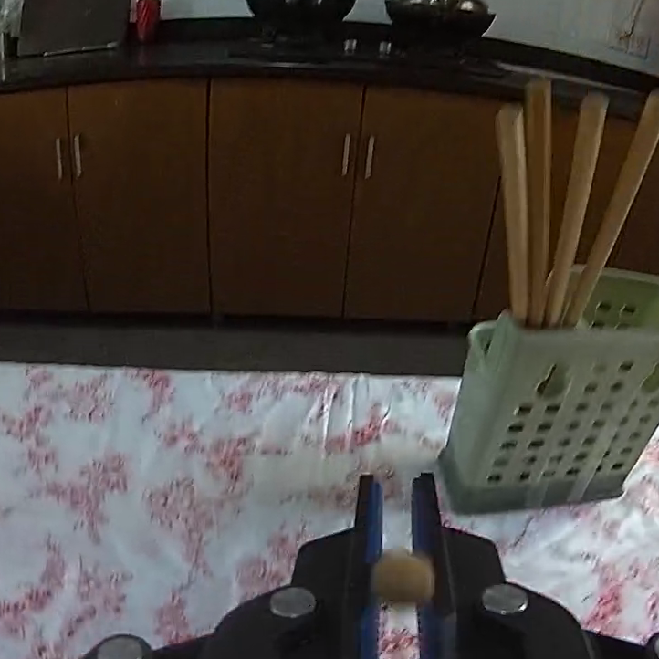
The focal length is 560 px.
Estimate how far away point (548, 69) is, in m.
1.737
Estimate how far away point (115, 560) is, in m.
0.271
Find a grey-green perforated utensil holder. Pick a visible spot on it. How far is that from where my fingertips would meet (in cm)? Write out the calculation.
Where the fingertips would meet: pixel (394, 501), depth ≈ 13.1 cm
Grey-green perforated utensil holder: pixel (559, 413), depth ≈ 29.8 cm
Forward = object depth - fingertip depth = 29.8 - 13.1 = 16.7 cm
Right of the fingertips ≈ 9.0 cm
Down from the fingertips ≈ -0.3 cm
Distance = sqrt(forward^2 + right^2 + down^2) = sqrt(16.7^2 + 9.0^2 + (-0.3)^2) = 19.0 cm
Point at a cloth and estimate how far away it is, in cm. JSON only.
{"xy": [0, 519], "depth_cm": 27.2}
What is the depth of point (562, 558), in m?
0.317
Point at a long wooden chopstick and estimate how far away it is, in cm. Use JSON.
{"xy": [507, 124], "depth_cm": 16.2}
